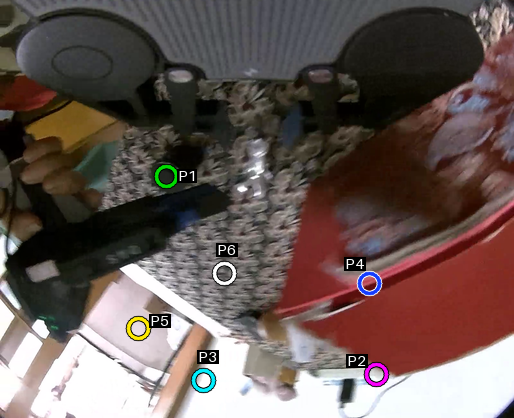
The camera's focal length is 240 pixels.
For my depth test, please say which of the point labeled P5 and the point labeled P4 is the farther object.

the point labeled P5

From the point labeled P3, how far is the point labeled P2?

106.0 centimeters

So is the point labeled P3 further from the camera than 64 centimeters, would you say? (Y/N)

Y

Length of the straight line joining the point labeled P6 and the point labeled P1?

19.0 centimeters

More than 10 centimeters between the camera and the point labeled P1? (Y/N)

Y

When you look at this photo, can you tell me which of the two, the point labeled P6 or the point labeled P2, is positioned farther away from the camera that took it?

the point labeled P2

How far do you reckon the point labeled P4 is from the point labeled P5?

247.5 centimeters

